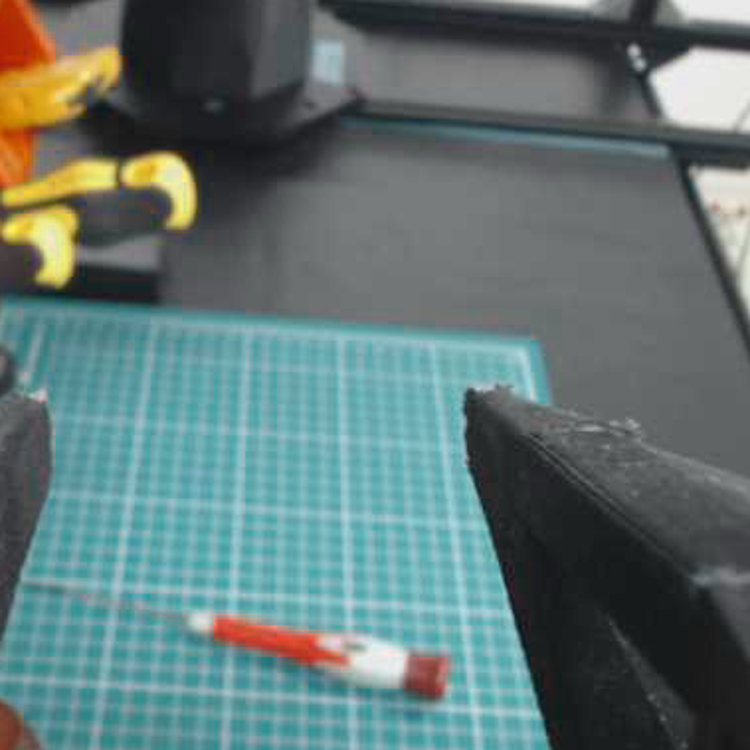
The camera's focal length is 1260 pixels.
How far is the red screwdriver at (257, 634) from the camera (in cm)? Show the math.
True size ≈ 18.0 cm
Endpoints: (31, 578), (448, 682)
Apparent size = √((448 - 31)² + (682 - 578)²) = 430 px
Distance from the camera = focal length · true size / apparent size = 1260 · 18.0 / 430 = 52.7 cm
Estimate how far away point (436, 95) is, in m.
0.975
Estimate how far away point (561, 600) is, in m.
0.134
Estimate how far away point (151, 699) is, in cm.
49.7
